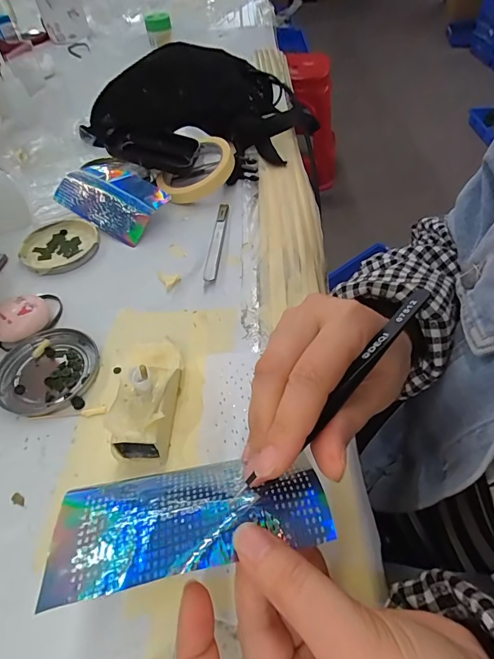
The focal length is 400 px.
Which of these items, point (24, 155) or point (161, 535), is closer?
point (161, 535)

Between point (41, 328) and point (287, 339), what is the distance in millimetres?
252

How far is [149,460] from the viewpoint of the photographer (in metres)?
0.28

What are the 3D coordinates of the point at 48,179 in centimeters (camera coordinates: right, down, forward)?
(-26.4, -20.0, 53.1)

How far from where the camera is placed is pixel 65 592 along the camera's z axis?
0.521 feet

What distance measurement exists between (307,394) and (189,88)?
1.987 feet

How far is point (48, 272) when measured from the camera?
0.41 m

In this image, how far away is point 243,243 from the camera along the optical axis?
1.383 ft

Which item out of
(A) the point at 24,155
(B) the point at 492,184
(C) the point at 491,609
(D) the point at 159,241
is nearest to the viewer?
(C) the point at 491,609

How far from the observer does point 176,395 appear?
30.7 centimetres

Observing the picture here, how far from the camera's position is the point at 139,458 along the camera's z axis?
27.6 cm

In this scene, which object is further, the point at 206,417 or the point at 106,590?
the point at 206,417

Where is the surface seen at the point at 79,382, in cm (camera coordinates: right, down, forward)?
(-13.3, 4.2, 31.9)

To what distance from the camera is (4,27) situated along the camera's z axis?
976mm

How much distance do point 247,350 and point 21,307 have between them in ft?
0.65

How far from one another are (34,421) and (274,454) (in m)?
0.22

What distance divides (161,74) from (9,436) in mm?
533

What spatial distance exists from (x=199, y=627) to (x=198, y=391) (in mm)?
165

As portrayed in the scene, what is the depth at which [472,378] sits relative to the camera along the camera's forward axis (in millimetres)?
240

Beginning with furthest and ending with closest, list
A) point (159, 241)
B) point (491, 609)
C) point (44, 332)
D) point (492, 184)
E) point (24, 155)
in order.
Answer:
point (24, 155), point (159, 241), point (44, 332), point (492, 184), point (491, 609)

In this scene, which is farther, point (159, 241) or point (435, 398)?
point (159, 241)

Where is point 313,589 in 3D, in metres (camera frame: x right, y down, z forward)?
(0.024, 0.095, 0.147)

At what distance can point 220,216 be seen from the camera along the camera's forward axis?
1.488ft
